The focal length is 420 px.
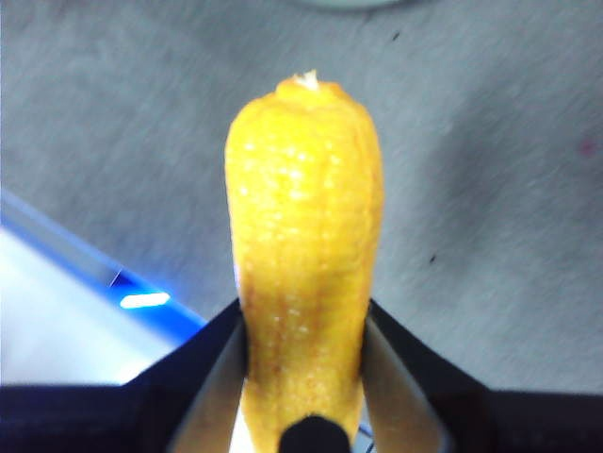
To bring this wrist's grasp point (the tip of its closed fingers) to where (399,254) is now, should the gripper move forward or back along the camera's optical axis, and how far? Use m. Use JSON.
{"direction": "forward", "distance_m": 0.184}

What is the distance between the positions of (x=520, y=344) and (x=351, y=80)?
230mm

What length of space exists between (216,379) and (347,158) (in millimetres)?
55

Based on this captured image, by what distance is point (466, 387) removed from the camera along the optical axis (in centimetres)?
8.2

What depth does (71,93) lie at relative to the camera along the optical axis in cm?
34.0

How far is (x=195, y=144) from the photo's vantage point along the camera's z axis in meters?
0.33

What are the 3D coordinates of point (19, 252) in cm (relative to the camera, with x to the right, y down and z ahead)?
(-23.1, 2.2, 34.0)

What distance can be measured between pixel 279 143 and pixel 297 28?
272 mm

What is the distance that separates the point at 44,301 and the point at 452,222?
0.32 m

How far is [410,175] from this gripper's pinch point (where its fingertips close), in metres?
0.21

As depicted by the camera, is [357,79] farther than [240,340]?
Yes

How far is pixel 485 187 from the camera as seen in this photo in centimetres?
31.3

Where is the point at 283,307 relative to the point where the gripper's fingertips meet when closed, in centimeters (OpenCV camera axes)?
(-0.6, -0.6, -3.2)

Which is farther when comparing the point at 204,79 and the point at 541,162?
the point at 204,79

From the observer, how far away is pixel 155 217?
13.11 inches

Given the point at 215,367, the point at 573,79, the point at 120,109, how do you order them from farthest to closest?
1. the point at 120,109
2. the point at 573,79
3. the point at 215,367

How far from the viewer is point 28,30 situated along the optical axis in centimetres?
34.2

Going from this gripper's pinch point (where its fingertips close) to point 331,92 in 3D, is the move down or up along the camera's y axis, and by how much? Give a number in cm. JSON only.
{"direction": "up", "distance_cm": 5.7}

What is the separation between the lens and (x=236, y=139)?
95mm

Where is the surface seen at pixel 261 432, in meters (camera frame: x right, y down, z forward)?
(-0.013, 0.057, 0.118)

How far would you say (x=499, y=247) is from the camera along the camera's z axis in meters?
0.31

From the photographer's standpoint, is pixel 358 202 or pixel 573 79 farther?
pixel 573 79

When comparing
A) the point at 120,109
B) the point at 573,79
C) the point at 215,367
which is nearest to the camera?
the point at 215,367

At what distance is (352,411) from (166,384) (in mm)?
61

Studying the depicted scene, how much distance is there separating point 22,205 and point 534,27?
0.42m

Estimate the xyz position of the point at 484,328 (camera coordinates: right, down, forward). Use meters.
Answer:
(0.128, 0.076, 0.311)

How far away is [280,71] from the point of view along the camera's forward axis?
32.8 centimetres
